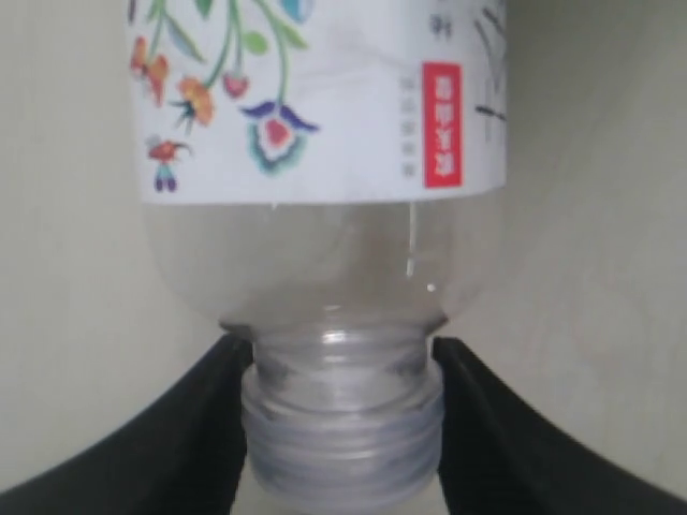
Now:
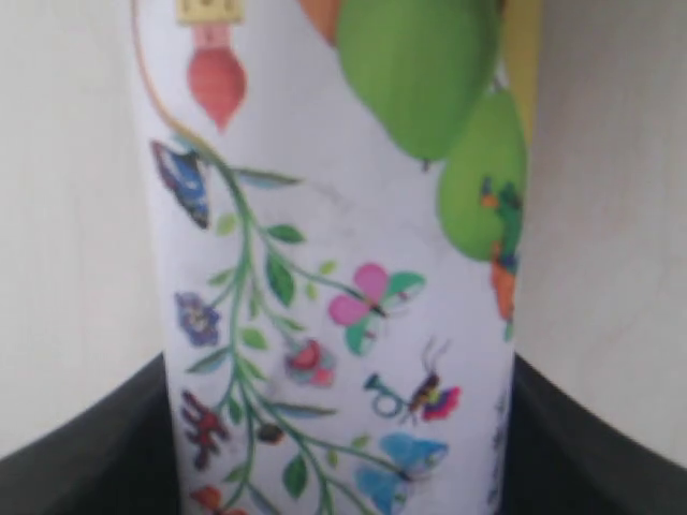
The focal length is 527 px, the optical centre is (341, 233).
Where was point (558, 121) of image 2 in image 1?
out of view
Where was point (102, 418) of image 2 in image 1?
on the gripper
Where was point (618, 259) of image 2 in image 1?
out of view
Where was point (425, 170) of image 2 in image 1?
out of view
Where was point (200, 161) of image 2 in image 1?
out of view
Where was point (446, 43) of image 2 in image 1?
out of view
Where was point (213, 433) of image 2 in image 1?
moved
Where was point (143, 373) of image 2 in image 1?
on the gripper
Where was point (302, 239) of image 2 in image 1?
out of view
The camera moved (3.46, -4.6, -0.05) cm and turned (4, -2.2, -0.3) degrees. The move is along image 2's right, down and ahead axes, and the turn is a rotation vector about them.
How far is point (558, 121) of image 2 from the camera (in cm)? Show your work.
In image 1: out of view, so can't triangulate
Depth ≈ 11.5 cm
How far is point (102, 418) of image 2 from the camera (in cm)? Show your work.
In image 1: it moves with the camera, so can't triangulate
Depth ≈ 8.1 cm
